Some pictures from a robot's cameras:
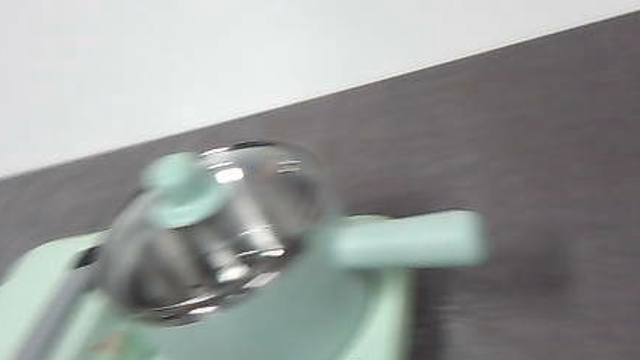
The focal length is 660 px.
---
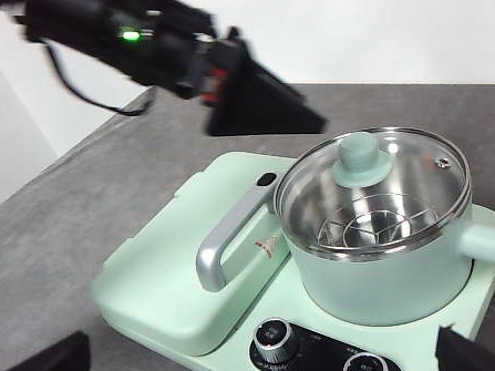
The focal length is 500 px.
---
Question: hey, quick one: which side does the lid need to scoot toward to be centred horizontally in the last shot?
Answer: left

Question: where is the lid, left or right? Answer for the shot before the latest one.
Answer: left

